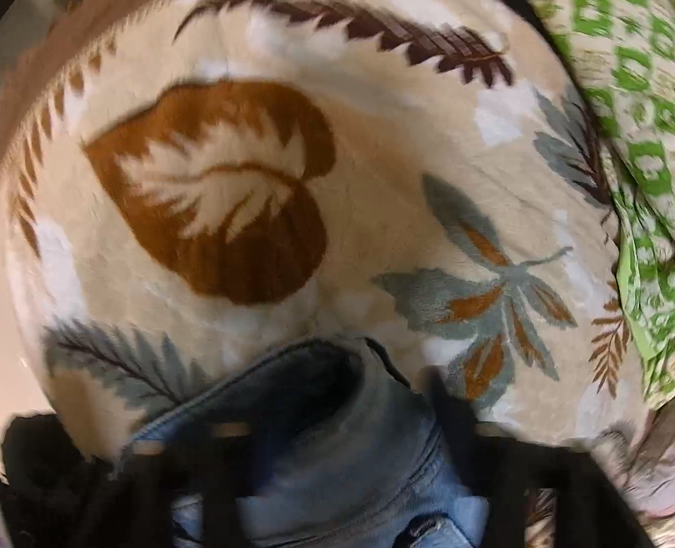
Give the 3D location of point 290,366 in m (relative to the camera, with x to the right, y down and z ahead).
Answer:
(-0.022, 0.043, 0.135)

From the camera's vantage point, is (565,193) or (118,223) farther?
(565,193)

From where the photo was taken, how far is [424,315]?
0.520 ft

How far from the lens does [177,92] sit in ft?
0.41

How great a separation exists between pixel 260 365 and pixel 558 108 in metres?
0.28

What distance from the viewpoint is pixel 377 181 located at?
0.483 feet

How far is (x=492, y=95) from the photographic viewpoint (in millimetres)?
161

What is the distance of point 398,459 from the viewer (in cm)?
9.5

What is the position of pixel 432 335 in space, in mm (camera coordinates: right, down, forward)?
(52, 34, 160)

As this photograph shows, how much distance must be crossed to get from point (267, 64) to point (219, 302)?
127mm

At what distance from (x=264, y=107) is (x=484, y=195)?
0.13 meters

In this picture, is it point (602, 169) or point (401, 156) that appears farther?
point (602, 169)

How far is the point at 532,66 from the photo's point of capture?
160 mm

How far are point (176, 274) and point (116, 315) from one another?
0.154ft

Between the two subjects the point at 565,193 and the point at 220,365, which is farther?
the point at 565,193

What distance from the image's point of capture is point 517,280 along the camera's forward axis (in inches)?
6.63

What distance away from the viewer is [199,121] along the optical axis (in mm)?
127
